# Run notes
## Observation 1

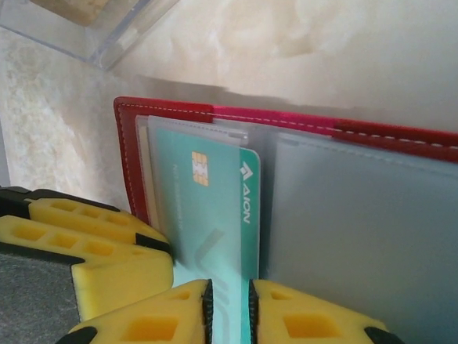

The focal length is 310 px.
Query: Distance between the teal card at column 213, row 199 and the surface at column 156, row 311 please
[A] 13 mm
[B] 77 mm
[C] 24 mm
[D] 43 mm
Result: D
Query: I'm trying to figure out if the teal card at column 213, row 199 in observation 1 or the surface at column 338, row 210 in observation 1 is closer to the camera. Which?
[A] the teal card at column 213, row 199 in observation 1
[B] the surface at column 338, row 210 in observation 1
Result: B
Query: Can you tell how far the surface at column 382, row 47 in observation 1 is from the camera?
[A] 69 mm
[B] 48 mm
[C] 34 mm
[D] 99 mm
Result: A
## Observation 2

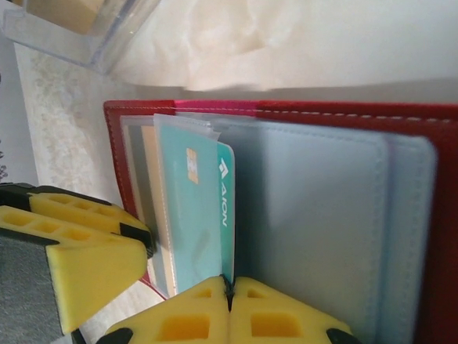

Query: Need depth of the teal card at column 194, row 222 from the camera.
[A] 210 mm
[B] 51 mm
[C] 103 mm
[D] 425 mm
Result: C
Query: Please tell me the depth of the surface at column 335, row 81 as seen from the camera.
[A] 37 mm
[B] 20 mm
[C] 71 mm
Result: C
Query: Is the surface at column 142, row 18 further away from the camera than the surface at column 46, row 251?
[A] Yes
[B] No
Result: A
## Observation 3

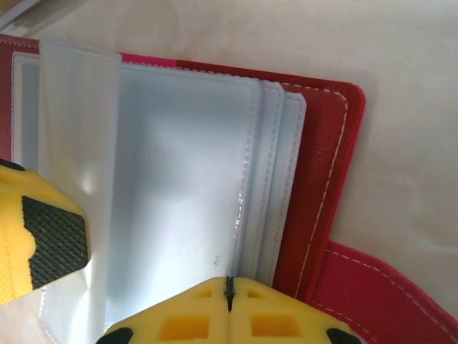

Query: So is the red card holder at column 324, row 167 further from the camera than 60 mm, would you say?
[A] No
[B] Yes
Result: B
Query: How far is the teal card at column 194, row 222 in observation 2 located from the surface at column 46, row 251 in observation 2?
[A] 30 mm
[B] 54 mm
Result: B
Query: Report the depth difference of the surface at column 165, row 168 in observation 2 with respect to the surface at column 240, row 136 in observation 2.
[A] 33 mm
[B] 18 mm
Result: A
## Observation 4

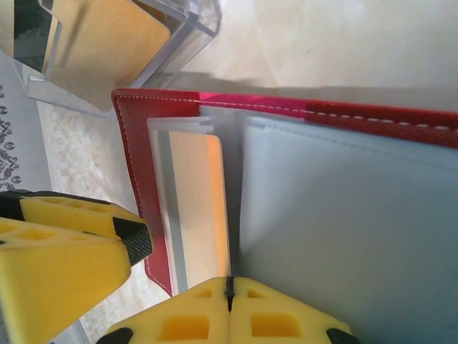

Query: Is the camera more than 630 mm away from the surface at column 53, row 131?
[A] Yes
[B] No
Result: B
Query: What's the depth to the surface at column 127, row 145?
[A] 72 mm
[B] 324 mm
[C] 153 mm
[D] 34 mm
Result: C
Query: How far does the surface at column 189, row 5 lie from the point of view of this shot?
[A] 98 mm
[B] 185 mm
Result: A
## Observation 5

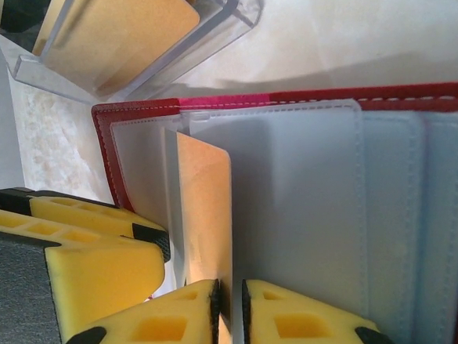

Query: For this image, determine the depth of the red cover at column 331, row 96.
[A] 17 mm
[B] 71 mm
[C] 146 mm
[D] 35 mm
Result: B
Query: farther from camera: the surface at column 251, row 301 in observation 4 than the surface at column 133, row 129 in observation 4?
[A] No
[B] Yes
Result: A
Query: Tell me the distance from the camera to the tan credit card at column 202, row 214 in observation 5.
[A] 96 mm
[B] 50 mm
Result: A
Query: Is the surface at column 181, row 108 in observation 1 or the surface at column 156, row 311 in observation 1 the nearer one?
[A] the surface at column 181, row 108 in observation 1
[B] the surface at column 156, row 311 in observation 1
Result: B
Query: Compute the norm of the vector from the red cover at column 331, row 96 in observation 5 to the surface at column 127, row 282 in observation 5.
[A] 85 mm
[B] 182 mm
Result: A
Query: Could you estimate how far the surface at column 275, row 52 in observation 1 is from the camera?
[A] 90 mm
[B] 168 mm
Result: A
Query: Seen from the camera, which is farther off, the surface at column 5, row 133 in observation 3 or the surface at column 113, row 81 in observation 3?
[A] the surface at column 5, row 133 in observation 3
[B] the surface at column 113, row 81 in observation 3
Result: A
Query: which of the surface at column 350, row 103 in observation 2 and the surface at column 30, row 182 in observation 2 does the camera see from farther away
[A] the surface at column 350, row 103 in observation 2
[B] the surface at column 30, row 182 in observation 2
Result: B
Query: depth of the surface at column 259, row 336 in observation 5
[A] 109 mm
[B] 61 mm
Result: B
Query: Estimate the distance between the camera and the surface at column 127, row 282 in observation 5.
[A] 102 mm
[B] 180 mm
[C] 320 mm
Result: A
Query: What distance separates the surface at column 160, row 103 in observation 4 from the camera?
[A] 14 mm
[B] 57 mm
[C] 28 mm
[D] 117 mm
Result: D
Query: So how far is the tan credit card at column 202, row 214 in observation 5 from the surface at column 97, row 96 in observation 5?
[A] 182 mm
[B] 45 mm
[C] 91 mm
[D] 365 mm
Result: C
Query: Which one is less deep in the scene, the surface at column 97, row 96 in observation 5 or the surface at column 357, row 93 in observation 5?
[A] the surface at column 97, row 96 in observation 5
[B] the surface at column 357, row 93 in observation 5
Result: B
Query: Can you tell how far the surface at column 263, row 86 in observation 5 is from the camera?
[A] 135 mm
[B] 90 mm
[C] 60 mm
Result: B
